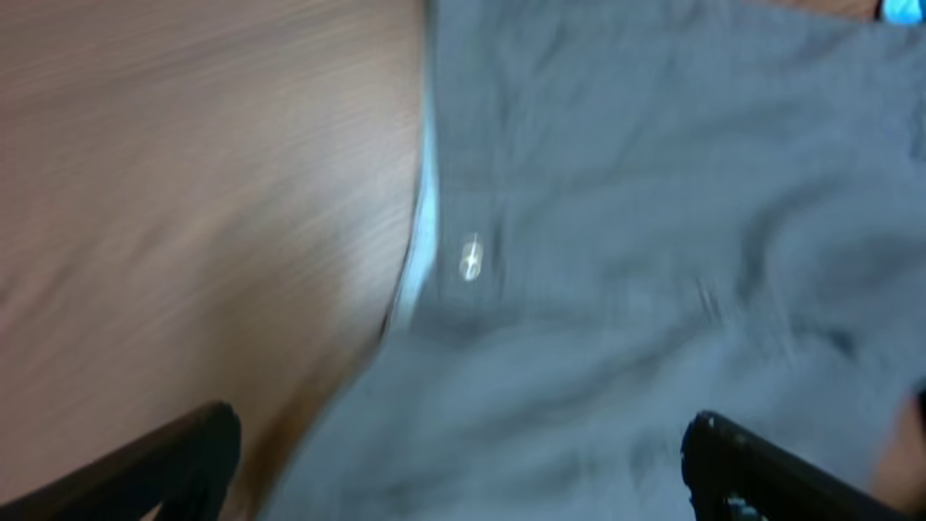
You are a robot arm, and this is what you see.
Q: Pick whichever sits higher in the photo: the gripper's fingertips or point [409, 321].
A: point [409, 321]
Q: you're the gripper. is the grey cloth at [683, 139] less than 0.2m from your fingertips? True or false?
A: false
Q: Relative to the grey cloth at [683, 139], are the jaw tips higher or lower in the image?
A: lower
